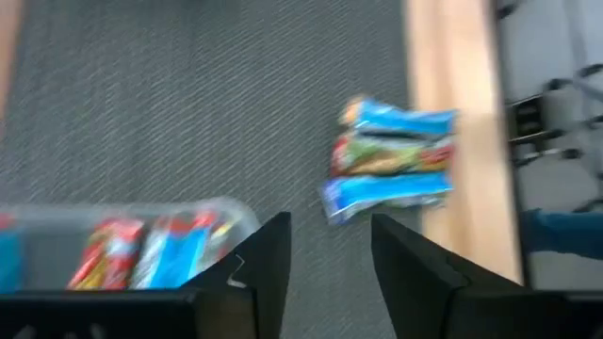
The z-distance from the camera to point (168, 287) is 19.9 centimetres.
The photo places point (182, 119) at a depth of 25.8 centimetres.
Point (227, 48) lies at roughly 28.0 centimetres from the camera.
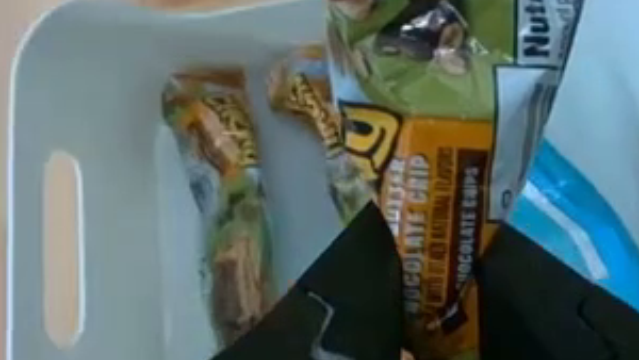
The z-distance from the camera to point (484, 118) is 8.3 centimetres.
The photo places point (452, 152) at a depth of 8.3 centimetres.
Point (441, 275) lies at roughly 8.7 centimetres from the camera.
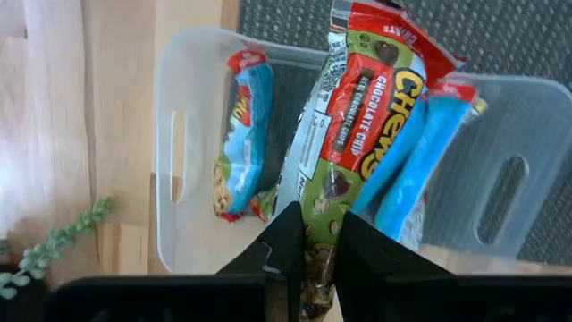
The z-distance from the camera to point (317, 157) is 8.1 centimetres.
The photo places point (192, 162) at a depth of 22.8 centimetres.
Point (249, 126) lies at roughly 18.7 centimetres from the camera.
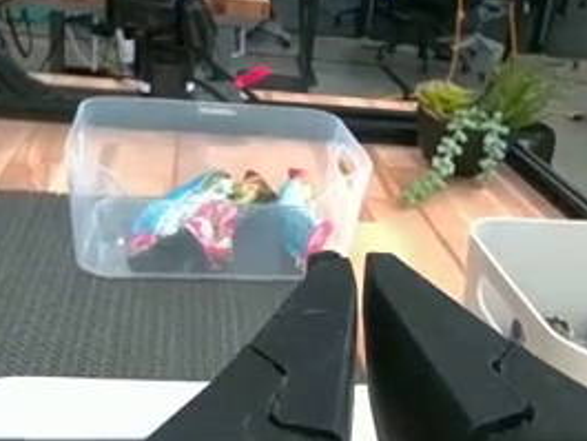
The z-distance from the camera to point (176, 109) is 55.4 centimetres.
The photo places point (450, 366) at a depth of 7.0 centimetres.
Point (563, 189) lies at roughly 66.5 centimetres from the camera.
